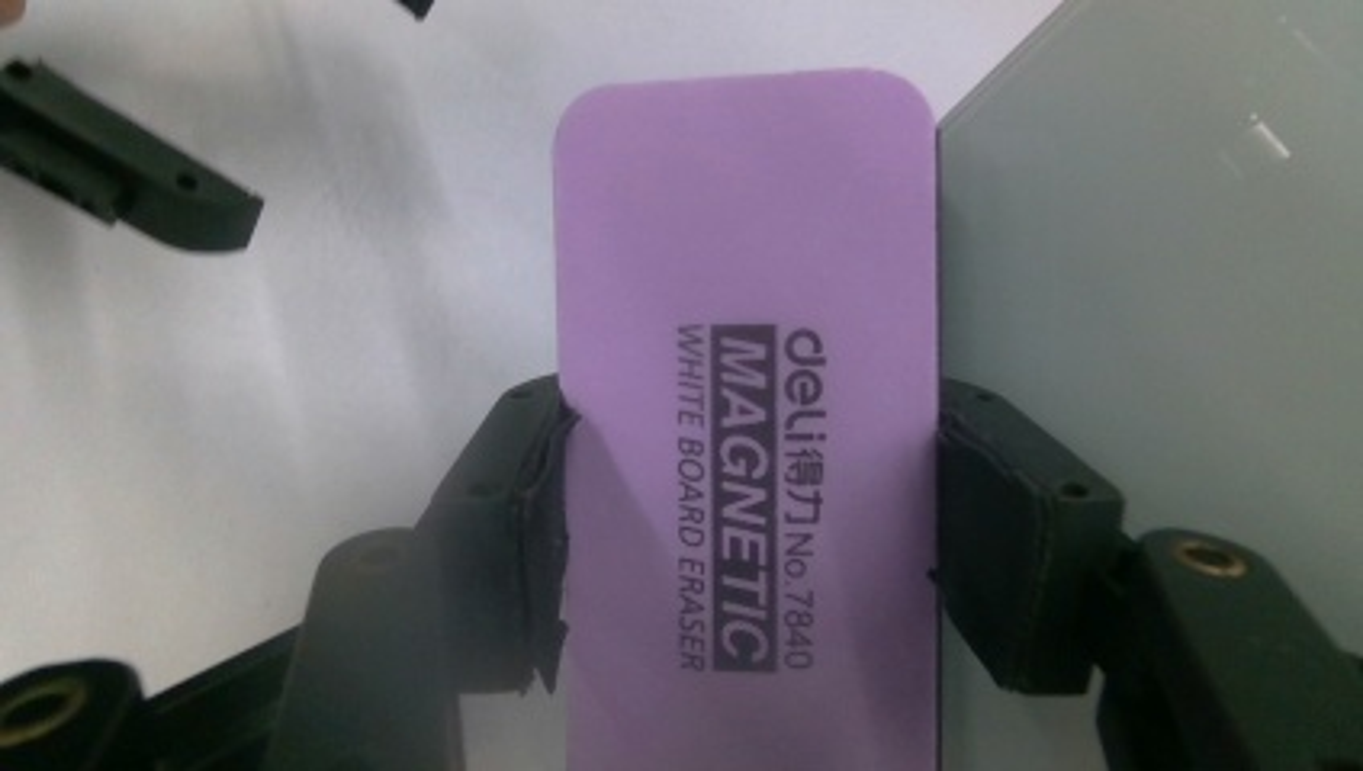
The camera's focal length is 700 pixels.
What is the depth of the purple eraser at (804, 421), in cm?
8.3
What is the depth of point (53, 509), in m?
0.167
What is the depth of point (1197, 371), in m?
0.077
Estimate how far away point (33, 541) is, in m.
0.163
